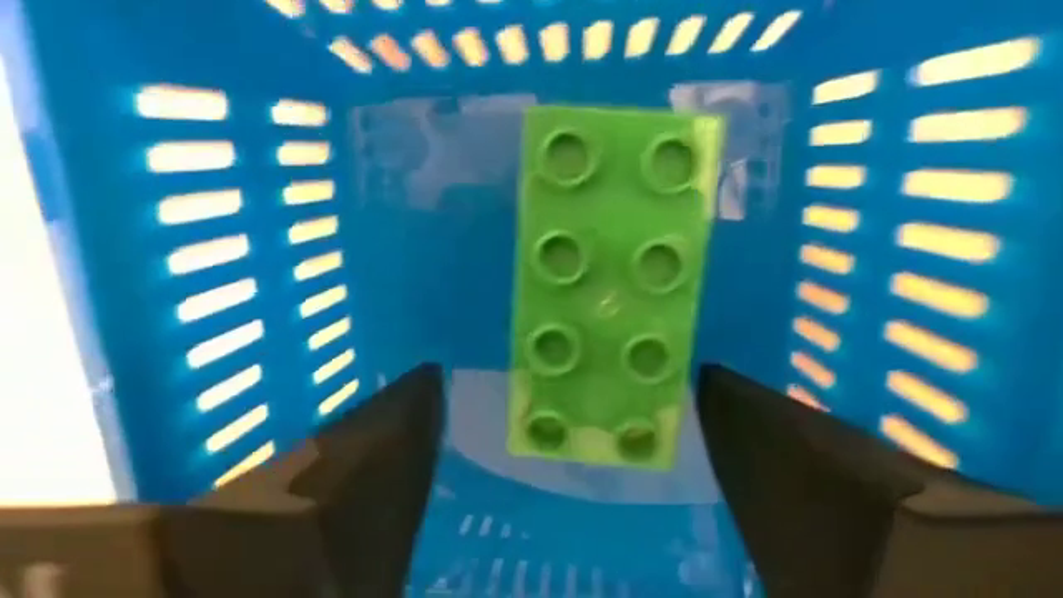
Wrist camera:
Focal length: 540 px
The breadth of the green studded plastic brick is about 3.2 cm.
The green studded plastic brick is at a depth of 9.3 cm.
